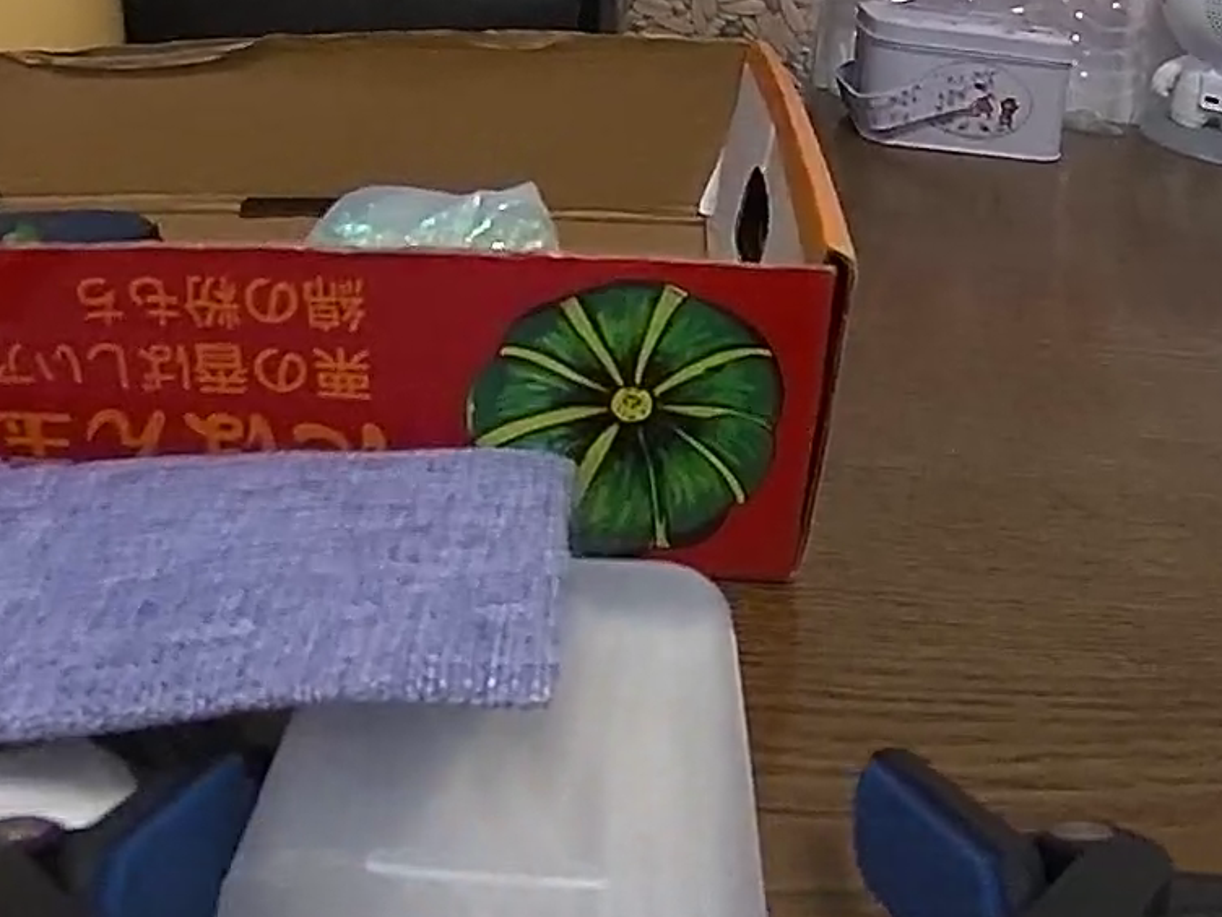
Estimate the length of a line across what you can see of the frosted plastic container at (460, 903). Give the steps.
True size ≈ 6.2 cm
Edge pixels: (232, 865), (755, 816)
Size in the image = √((755 − 232)² + (865 − 816)²) = 525 px
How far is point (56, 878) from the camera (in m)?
0.094
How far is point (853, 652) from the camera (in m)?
0.229
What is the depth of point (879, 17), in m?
0.546
